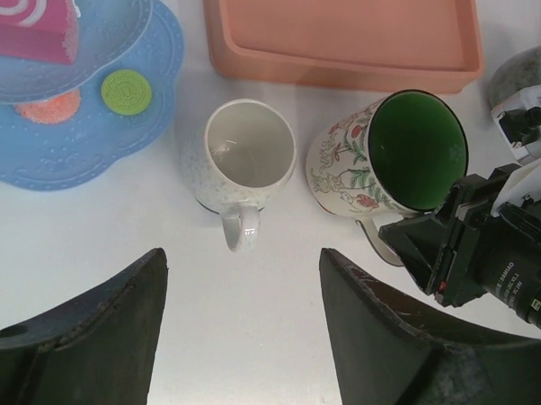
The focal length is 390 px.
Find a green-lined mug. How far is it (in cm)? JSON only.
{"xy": [365, 156], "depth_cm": 30.8}
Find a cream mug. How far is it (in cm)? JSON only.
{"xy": [238, 156], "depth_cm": 38.6}
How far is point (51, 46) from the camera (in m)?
0.23
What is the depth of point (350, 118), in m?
0.34
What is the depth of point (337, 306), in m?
0.12
